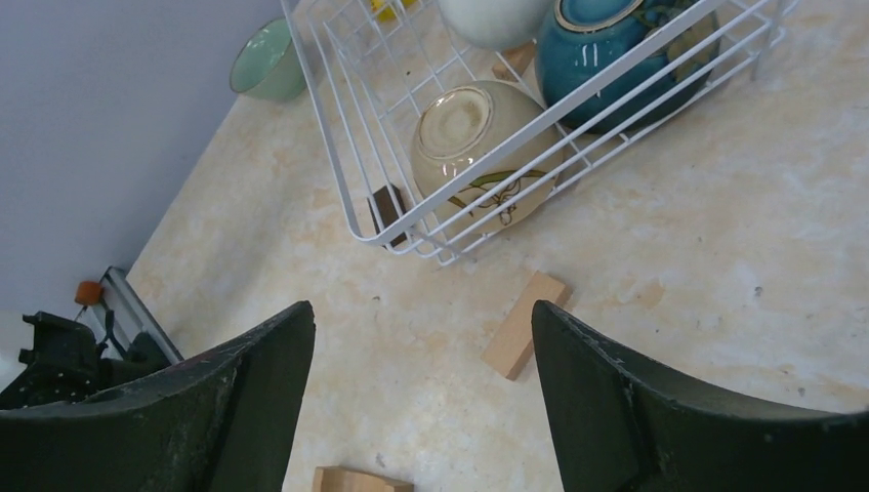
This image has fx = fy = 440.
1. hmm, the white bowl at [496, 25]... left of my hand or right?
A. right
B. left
A
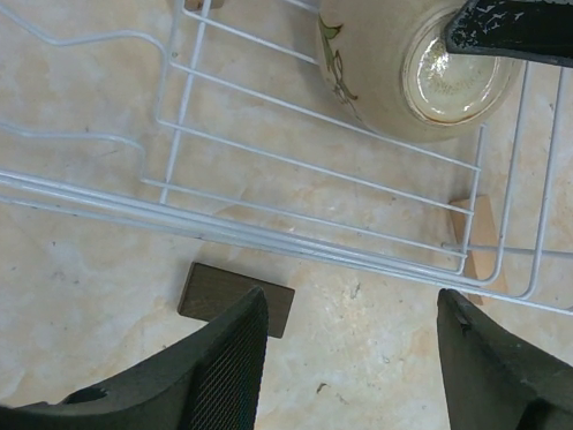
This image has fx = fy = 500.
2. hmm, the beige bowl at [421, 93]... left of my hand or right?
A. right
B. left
A
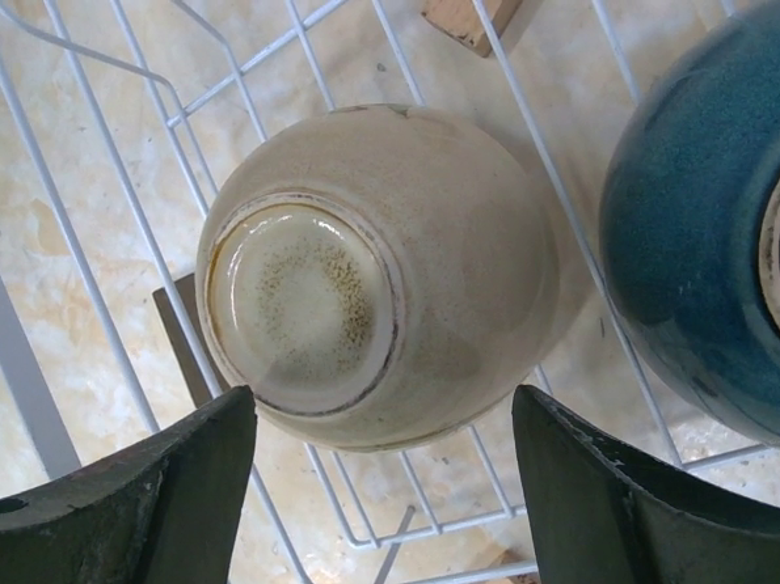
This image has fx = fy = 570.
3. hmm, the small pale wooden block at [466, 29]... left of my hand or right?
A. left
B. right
B
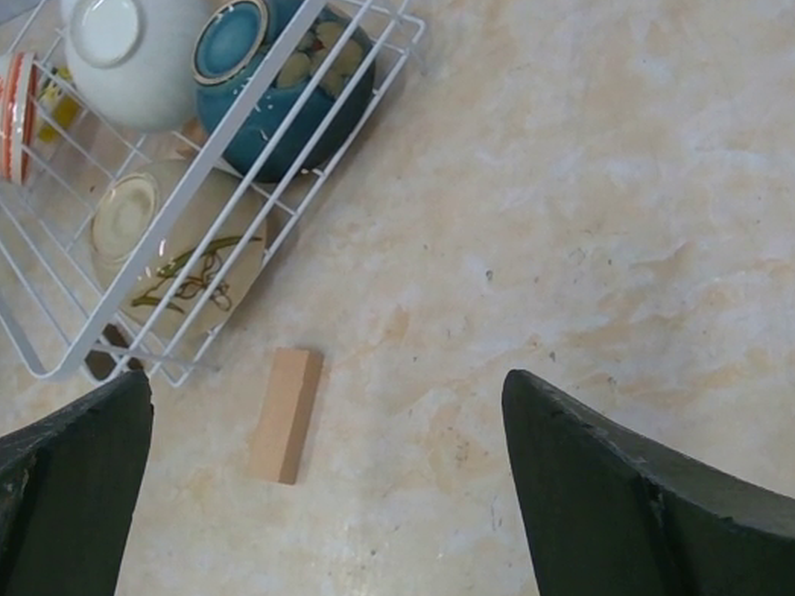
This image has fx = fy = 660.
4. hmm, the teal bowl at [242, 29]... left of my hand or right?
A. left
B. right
A
